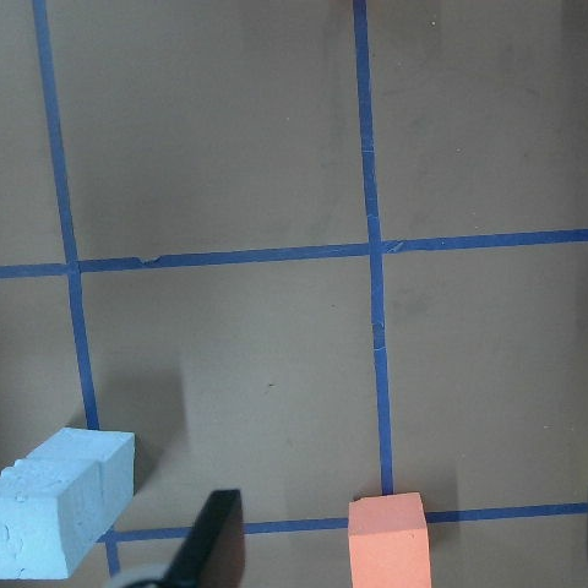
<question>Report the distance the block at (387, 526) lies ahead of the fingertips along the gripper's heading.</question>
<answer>The block at (387, 526): 27.5 centimetres.</answer>
